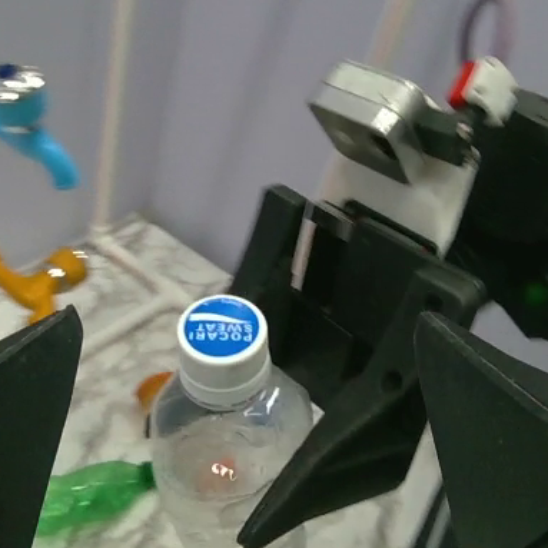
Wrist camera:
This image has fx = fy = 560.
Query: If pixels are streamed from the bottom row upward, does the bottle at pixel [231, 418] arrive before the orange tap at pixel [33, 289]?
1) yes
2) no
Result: 1
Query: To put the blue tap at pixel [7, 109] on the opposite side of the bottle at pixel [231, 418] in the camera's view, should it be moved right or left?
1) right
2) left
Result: 1
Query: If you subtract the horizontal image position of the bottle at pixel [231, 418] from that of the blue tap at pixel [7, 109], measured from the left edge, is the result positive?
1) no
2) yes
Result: 1
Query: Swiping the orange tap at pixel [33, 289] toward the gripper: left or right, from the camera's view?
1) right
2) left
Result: 1
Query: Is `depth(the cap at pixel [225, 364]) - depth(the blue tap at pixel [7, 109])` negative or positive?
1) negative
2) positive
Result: 1
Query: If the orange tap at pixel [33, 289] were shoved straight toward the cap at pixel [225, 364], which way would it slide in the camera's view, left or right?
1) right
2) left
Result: 1
